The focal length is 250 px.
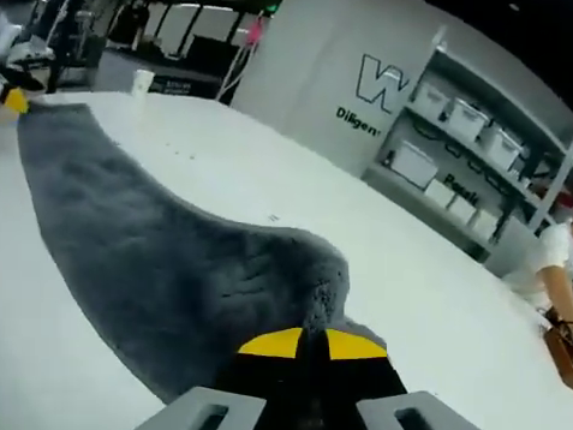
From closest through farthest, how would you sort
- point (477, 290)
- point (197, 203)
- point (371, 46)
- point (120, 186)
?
1. point (120, 186)
2. point (197, 203)
3. point (477, 290)
4. point (371, 46)

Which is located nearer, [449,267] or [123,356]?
[123,356]

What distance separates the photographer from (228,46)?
2943 mm

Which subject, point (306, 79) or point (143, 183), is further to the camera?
point (306, 79)

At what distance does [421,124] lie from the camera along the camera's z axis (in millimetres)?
2099

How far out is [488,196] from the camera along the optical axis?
1.975m

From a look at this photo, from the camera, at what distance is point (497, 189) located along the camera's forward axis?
1906 mm

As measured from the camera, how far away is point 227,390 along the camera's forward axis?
0.064 metres

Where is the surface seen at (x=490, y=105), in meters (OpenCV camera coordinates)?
(1.900, -1.049, 1.653)

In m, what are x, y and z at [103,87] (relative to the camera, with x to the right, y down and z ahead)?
(-1.872, -1.271, 1.831)

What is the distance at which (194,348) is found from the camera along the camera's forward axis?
148 mm

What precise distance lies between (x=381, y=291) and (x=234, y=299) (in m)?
0.254

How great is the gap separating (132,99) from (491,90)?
2321mm

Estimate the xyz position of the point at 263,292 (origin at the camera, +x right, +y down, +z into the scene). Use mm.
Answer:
(-17, 55, 176)

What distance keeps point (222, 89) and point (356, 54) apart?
146.4cm

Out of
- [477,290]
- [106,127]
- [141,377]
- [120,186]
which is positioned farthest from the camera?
[477,290]

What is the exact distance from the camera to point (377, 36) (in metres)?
1.996

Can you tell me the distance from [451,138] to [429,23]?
1.269 metres

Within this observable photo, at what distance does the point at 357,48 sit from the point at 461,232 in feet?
7.115

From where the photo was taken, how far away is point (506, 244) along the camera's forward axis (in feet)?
3.316

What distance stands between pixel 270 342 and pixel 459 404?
299mm

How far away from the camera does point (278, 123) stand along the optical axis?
2593mm

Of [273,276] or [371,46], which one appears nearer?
[273,276]
